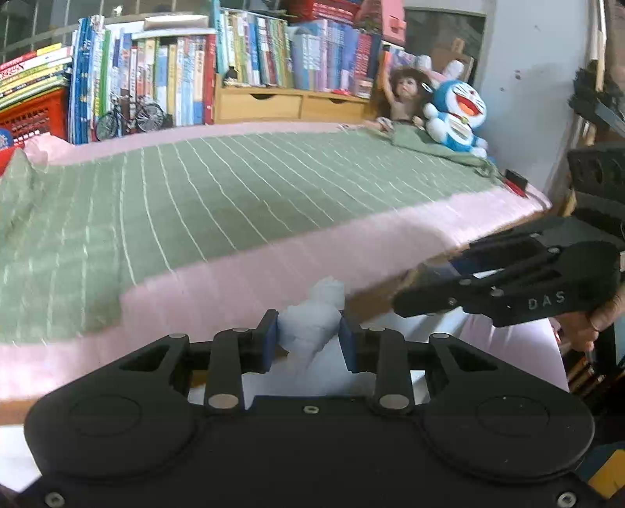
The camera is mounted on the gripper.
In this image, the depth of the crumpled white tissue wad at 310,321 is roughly 136 millimeters.
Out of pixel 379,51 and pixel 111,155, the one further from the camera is pixel 379,51.
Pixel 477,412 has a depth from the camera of 49 millimeters.
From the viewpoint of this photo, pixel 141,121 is 544 millimeters away.
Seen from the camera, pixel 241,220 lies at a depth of 284 millimeters.
